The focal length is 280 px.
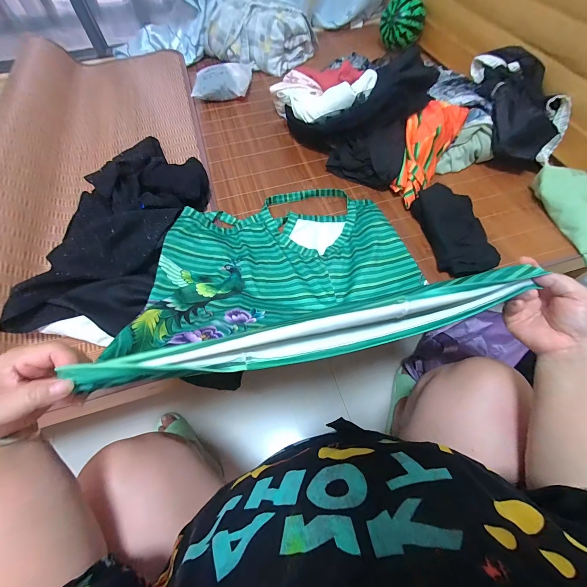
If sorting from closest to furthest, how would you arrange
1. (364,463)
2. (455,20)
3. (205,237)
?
(364,463)
(205,237)
(455,20)

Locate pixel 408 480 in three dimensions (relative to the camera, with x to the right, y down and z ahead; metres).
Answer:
(0.098, 0.160, 0.239)

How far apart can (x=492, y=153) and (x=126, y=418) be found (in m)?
1.362

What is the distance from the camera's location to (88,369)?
0.250m

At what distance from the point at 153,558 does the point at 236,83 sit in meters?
1.114

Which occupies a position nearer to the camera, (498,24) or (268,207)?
(268,207)

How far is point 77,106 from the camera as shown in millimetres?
917

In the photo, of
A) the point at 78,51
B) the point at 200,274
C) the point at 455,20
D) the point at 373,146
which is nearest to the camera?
the point at 200,274

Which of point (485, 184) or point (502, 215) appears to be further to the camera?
point (485, 184)

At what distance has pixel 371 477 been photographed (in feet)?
0.822

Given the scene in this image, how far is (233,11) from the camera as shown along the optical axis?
37.23 inches

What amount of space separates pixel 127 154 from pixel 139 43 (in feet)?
2.810

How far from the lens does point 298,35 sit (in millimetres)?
969

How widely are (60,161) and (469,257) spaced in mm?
1017

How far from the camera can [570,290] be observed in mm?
307

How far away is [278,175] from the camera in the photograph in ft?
2.375

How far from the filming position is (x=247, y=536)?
0.709 ft

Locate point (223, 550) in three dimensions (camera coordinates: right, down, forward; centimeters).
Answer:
(-5.3, 19.4, 21.2)

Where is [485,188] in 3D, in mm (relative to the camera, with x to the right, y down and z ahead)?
(456, -249, 666)

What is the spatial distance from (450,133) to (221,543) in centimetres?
82.3

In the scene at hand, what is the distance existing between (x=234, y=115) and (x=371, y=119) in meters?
0.449

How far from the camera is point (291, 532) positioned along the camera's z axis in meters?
0.213
